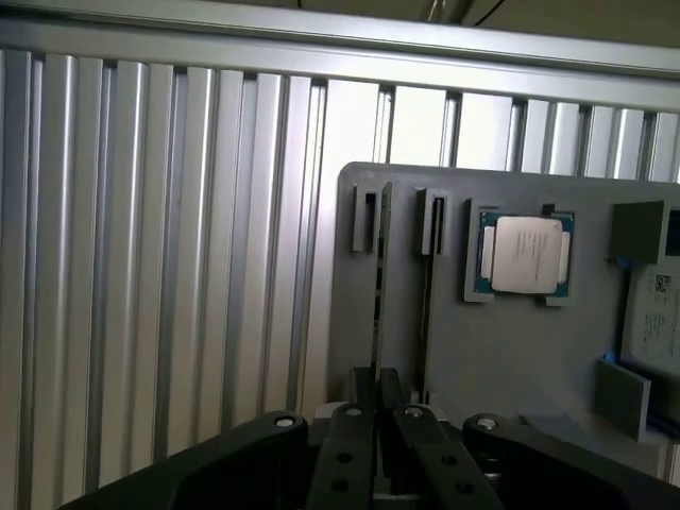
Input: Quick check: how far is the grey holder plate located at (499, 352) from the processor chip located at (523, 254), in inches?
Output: around 2.4 inches
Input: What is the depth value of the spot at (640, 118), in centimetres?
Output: around 24.8 centimetres
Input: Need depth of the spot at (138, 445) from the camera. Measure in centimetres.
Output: around 24.9 centimetres
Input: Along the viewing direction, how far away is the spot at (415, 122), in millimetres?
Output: around 244 millimetres
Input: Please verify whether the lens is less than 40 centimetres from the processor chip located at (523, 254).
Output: yes
